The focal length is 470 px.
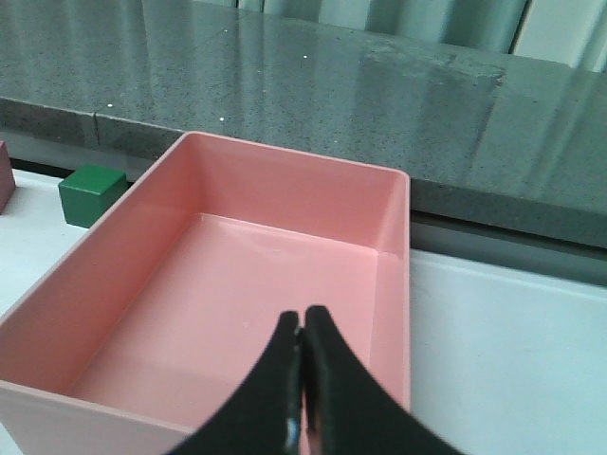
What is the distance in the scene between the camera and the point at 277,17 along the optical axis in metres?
1.010

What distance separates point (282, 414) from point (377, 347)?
0.336 meters

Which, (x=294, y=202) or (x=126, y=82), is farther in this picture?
(x=126, y=82)

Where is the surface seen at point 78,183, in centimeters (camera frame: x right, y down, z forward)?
(-23.2, -3.5, 49.1)

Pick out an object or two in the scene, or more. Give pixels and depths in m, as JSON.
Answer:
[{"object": "pink bin", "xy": [400, 237], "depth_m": 0.419}]

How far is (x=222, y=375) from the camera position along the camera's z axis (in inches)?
14.67

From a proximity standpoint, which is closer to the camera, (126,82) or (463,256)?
(463,256)

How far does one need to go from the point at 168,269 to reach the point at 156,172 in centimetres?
9.9

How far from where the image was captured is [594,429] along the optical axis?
0.382 m

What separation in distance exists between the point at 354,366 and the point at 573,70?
108.8 centimetres

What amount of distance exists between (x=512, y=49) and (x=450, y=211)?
69.1 cm

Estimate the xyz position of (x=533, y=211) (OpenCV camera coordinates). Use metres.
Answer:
(0.244, -0.005, 0.492)

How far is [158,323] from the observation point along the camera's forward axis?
40.7 centimetres

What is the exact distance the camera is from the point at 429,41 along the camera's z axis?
102.3cm

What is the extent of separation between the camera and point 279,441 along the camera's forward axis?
0.208 feet

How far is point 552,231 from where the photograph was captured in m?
0.501

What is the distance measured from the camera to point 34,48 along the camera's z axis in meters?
0.660

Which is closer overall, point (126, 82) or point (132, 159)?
point (132, 159)
